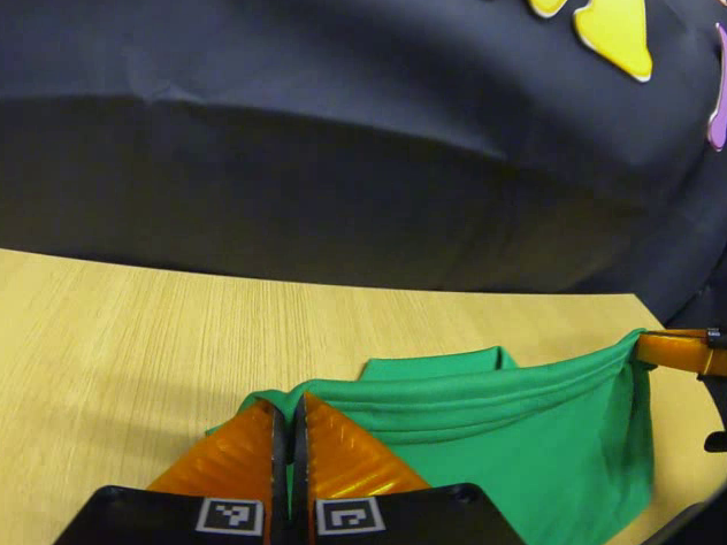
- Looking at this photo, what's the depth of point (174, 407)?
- 19.8 cm.
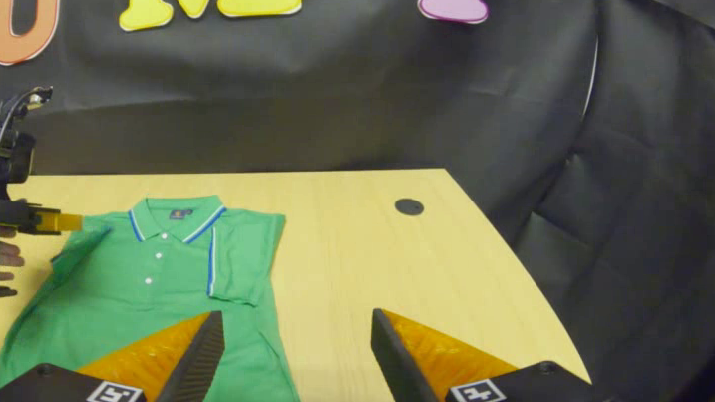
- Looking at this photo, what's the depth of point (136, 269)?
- 35.5 cm.
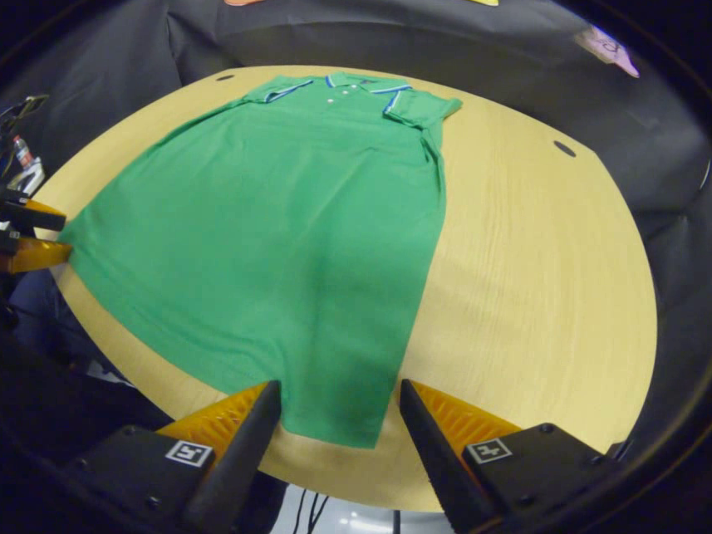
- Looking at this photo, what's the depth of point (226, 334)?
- 15.1 cm.
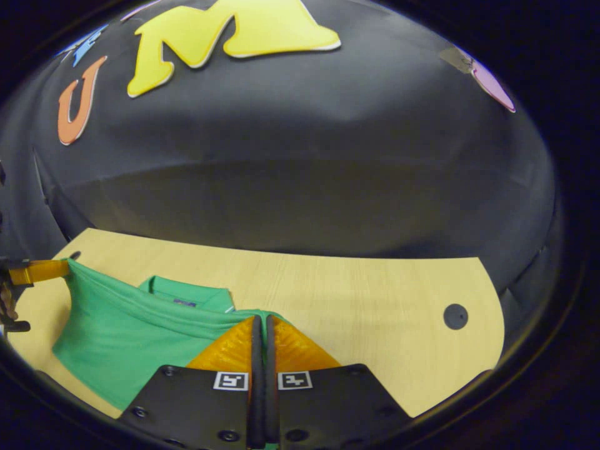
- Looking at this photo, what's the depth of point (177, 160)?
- 24.2 cm.
